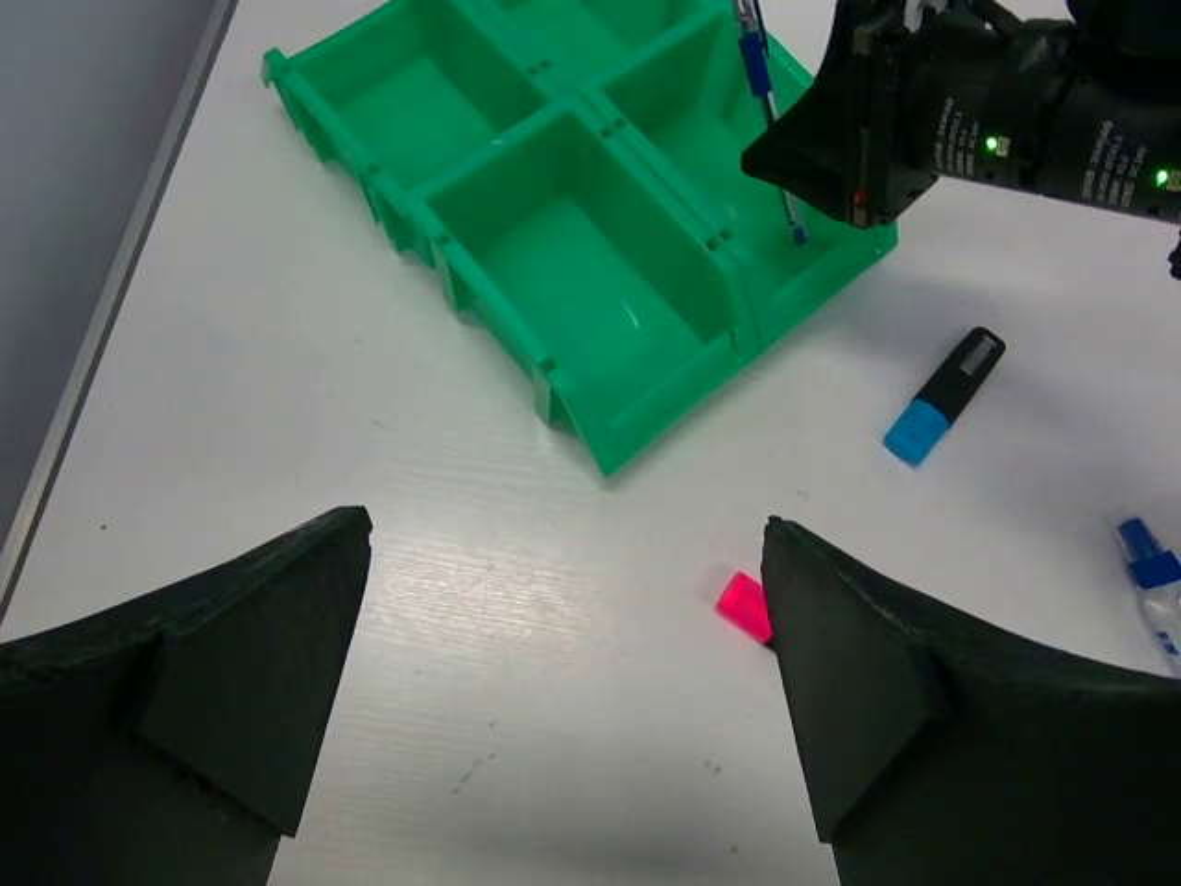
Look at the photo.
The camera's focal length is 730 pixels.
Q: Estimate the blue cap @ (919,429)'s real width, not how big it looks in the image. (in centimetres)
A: It measures about 2.6 centimetres.
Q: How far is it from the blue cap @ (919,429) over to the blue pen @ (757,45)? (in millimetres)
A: Approximately 230 millimetres.
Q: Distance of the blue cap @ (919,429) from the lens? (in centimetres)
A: Roughly 42.7 centimetres.
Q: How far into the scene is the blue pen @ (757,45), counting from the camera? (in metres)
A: Approximately 0.356 metres.
